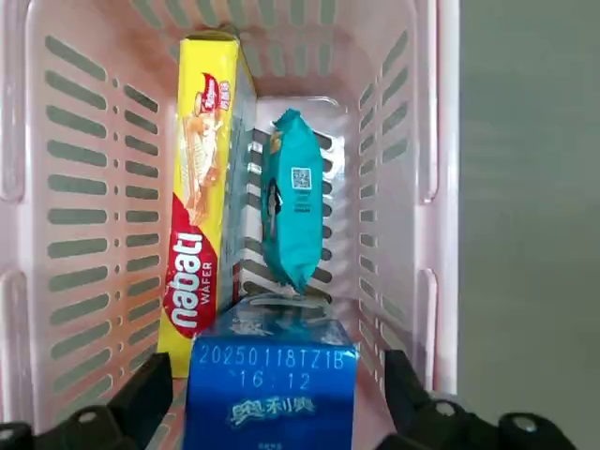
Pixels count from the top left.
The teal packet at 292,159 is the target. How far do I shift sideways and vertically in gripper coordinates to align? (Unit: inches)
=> 0.1 right / 3.5 up
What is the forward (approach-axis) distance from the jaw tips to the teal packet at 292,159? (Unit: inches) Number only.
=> 4.0
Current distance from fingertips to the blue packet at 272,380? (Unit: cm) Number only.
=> 3.1
